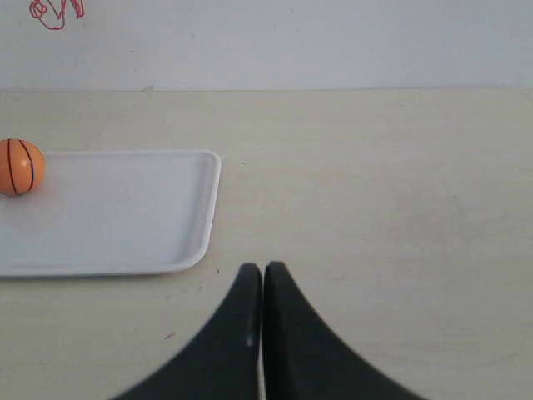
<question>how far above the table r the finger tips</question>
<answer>17.0 cm</answer>
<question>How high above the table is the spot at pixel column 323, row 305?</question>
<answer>0.0 cm</answer>
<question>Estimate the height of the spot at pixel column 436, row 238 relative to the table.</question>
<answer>0.0 cm</answer>
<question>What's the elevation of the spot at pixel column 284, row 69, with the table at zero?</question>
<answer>3.4 cm</answer>
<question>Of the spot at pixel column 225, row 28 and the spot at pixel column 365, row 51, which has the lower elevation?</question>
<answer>the spot at pixel column 365, row 51</answer>
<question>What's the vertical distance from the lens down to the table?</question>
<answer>26.6 cm</answer>
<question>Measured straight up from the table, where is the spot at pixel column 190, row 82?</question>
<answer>1.6 cm</answer>
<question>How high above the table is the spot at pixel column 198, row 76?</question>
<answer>2.7 cm</answer>
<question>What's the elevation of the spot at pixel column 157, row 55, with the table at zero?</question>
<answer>6.1 cm</answer>
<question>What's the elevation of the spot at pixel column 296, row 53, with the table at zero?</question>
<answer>6.0 cm</answer>
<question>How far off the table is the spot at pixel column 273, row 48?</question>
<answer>6.7 cm</answer>
